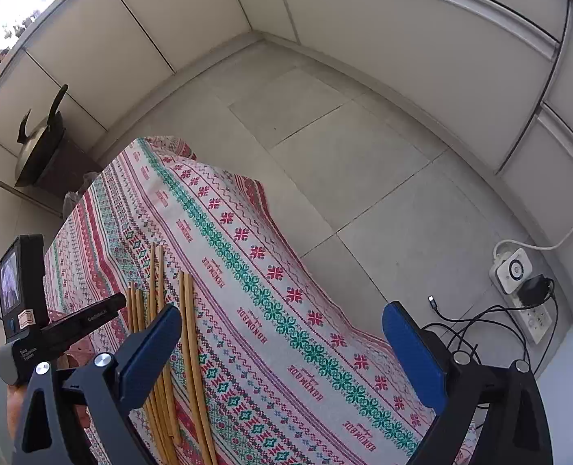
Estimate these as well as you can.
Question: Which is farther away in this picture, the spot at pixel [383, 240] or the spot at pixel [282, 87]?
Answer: the spot at pixel [282, 87]

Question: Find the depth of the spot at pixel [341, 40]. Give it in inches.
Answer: 20.5 inches

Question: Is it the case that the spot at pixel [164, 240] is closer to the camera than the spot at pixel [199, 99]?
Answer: yes

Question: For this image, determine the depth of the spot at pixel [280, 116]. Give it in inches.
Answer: 27.4 inches

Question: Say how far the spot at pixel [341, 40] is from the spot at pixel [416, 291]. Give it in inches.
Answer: 25.6 inches

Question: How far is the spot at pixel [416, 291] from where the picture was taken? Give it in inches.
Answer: 16.8 inches

